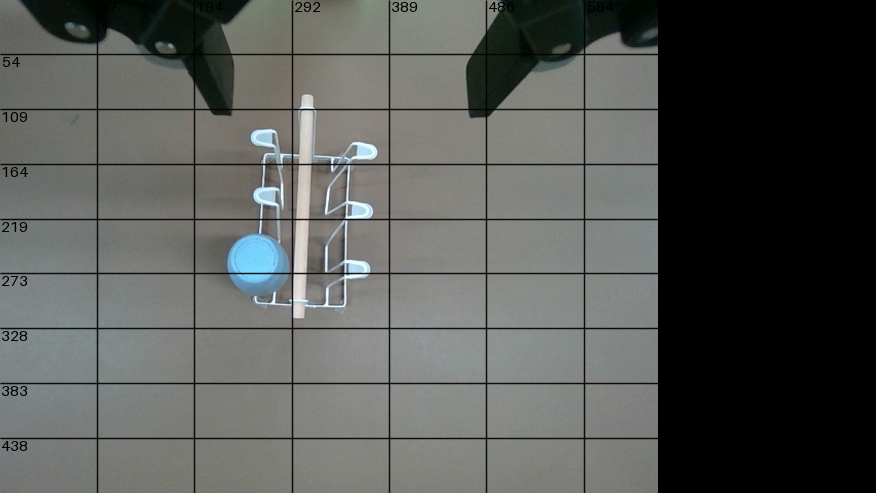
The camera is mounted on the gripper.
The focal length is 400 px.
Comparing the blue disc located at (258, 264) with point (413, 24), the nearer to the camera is the blue disc located at (258, 264).
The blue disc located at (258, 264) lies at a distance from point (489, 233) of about 38.1 centimeters.
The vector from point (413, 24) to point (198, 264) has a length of 53.2 centimeters.
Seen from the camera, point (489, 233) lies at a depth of 62.0 centimeters.
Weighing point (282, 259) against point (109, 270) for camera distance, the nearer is point (282, 259).
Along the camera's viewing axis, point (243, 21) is 65.3 centimeters out.
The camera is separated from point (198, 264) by 58.4 centimeters.
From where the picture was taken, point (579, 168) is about 64.7 centimeters away.
